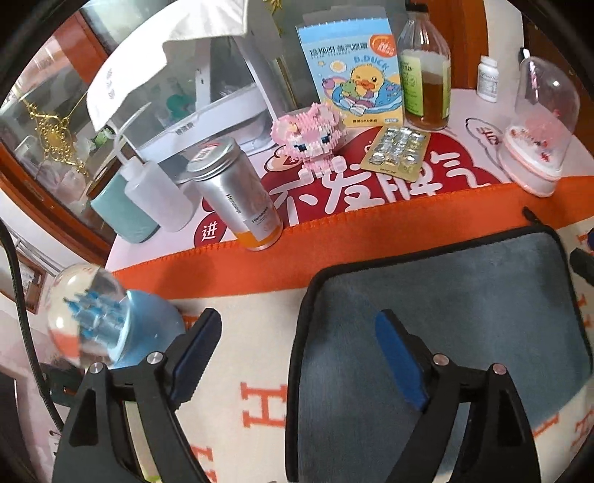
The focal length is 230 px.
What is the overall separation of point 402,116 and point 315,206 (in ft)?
0.664

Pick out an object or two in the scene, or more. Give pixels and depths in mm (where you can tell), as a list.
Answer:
- duck box (353, 78): 236 mm
- blister pack (397, 149): 252 mm
- silver can (238, 197): 186 mm
- blue snow globe (104, 320): 140 mm
- glass bottle (427, 74)

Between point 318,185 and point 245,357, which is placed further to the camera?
point 318,185

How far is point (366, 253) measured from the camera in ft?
0.669

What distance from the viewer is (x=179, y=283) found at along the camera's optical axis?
0.259 meters

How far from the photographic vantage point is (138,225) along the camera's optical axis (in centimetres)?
30.9

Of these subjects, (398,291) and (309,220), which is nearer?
(398,291)

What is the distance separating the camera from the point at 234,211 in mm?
196

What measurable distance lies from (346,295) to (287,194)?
15.2 centimetres

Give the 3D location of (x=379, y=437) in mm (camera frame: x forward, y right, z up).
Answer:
(110, 57, -127)

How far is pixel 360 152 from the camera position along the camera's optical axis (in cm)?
27.6

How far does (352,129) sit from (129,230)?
0.395 meters

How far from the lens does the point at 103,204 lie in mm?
250

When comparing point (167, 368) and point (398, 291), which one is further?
point (398, 291)

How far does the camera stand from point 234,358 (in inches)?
7.55

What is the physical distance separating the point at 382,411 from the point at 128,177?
0.367 metres

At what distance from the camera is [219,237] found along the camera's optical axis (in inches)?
10.95

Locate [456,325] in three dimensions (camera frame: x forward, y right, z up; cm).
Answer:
(13.7, 12.3, -5.7)
